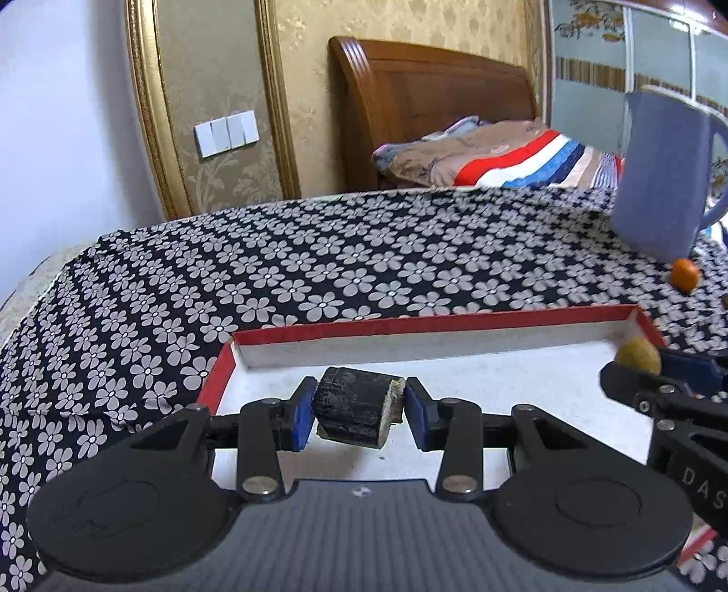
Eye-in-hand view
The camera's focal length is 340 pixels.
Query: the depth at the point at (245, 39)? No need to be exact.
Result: 67 centimetres
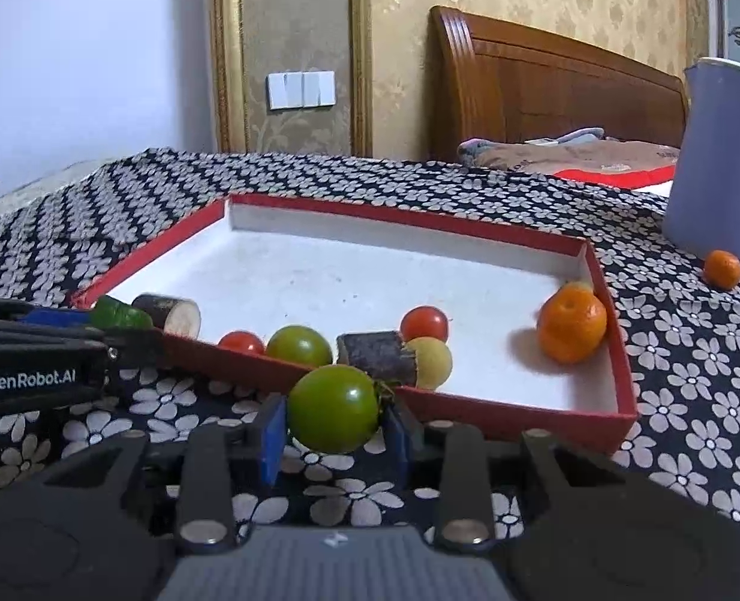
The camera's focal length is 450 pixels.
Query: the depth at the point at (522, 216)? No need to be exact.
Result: 47 centimetres
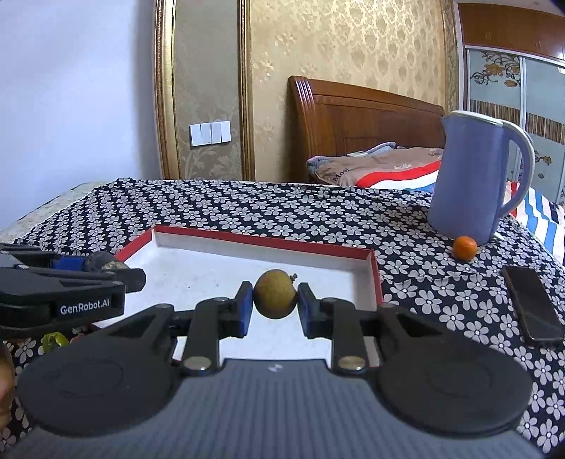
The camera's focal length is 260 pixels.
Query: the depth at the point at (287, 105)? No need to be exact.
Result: 122 centimetres
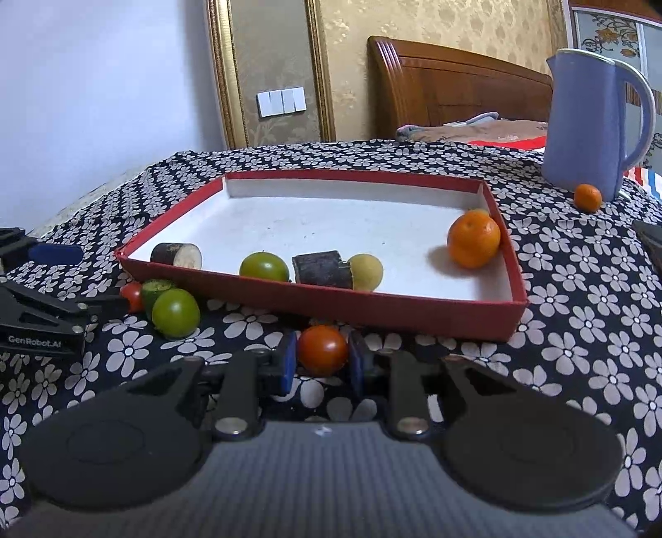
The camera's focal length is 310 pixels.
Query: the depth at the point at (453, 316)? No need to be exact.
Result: 16 centimetres
